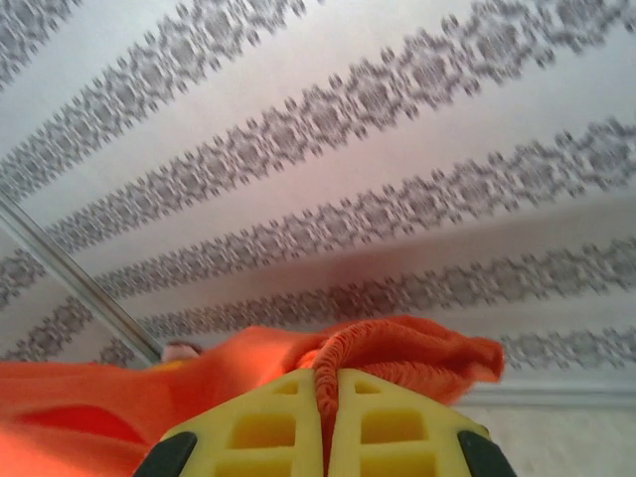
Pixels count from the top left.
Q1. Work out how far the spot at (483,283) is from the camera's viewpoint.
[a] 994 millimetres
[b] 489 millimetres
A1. b

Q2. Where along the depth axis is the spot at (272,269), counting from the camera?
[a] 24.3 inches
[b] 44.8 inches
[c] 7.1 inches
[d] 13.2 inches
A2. a

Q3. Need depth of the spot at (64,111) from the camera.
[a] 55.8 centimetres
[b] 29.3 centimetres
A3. a

